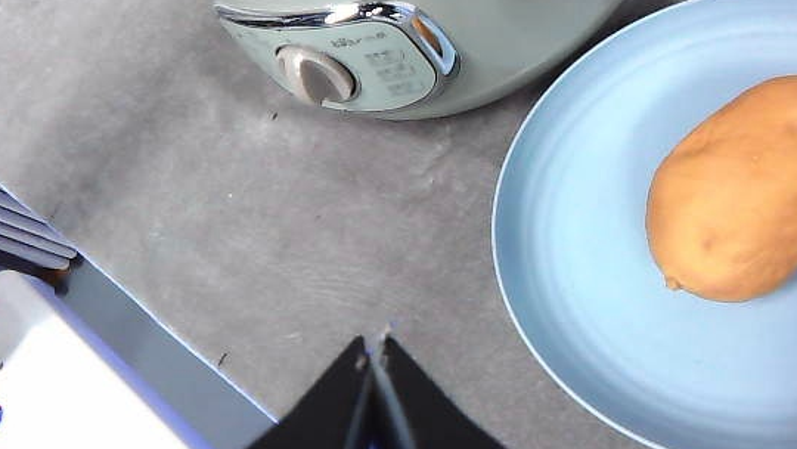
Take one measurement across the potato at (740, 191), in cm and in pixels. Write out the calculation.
True size: about 7.6 cm
Endpoints: (740, 95), (740, 300)
Size in the image = 300 - 95 = 205 px
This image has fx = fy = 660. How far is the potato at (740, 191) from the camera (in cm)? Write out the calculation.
Depth = focal length * true size / size in the image = 660 * 7.6 / 205 = 24.5 cm
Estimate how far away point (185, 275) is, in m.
0.431
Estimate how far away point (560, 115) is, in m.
0.323
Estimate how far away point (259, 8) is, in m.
0.293
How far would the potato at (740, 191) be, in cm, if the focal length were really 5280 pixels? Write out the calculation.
Depth = focal length * true size / size in the image = 5280 * 7.6 / 205 = 195.7 cm
